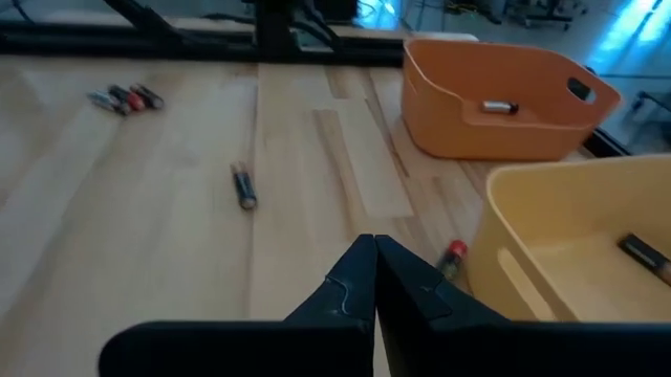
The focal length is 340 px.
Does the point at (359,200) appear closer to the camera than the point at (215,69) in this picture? yes
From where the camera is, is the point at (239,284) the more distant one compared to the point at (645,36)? no
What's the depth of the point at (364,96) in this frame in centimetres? 44.1 cm
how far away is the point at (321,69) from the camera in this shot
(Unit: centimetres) 48.7 cm
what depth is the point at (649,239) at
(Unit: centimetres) 28.1 cm
